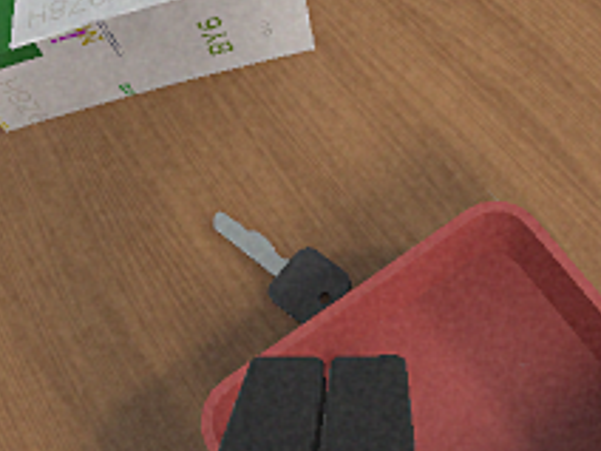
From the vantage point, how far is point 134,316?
10.36 inches

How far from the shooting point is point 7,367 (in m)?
0.265

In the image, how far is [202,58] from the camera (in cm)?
28.7

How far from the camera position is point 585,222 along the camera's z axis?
244mm

